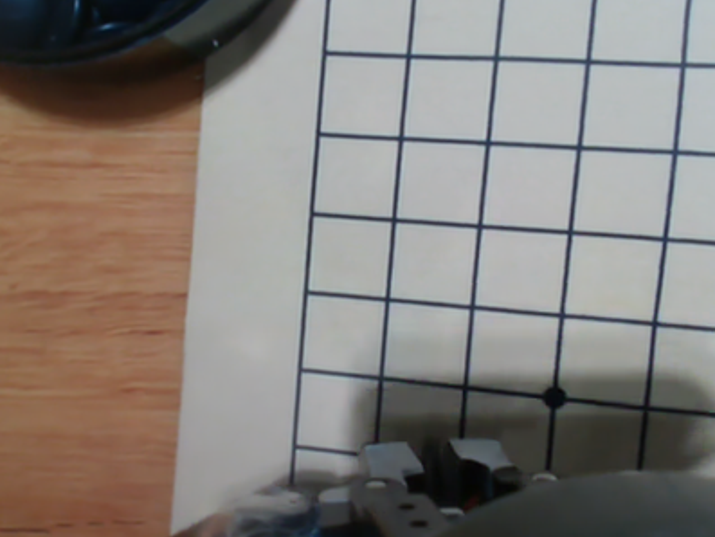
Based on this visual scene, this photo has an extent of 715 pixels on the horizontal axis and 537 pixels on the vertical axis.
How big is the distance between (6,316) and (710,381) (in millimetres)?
204

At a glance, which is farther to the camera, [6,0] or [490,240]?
[490,240]

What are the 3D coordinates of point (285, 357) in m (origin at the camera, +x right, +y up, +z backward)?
(-0.021, -0.026, -0.237)

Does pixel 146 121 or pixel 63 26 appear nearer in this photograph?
pixel 63 26

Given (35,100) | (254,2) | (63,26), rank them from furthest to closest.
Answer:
(35,100), (254,2), (63,26)

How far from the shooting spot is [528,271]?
0.753 feet

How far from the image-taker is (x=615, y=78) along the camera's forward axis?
22.5cm

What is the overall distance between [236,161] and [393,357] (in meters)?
0.07

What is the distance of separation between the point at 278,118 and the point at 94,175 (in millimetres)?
59

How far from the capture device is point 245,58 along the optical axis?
23.5 cm

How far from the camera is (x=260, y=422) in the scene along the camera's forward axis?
0.24 m

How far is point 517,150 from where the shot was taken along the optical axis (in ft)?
0.75

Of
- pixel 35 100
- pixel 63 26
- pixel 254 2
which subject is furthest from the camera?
pixel 35 100

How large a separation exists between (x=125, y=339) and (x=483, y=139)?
0.12m

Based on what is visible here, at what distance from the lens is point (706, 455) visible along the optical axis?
227 mm

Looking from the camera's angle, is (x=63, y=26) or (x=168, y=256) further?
(x=168, y=256)

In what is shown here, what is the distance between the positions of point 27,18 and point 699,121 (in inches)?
6.90

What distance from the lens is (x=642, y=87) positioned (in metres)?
0.23

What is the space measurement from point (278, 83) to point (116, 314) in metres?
0.08

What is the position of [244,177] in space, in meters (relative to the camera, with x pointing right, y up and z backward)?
(-0.033, 0.027, -0.236)

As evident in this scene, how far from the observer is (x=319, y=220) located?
0.23 m

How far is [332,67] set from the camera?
23.2cm

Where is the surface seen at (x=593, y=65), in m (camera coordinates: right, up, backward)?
(0.063, 0.054, -0.226)
